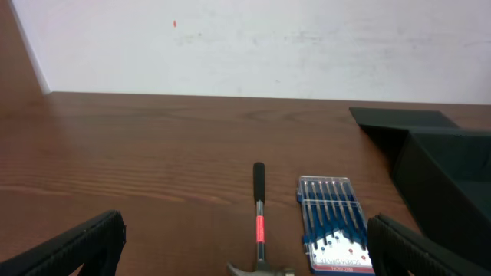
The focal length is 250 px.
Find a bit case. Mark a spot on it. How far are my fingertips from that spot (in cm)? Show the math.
Where the fingertips would meet: pixel (244, 226), depth ≈ 9.5 cm
Bit case: pixel (334, 223), depth ≈ 28.7 cm
Forward = object depth − fingertip depth = 28.7 − 9.5 = 19.2 cm
Right of the fingertips ≈ 10.2 cm
Down from the fingertips ≈ 6.5 cm
Total distance = √(forward² + right² + down²) = √(19.2² + 10.2² + 6.5²) = 22.7 cm
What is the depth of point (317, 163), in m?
0.397
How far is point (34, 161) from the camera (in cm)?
40.1
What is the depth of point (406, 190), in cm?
32.0
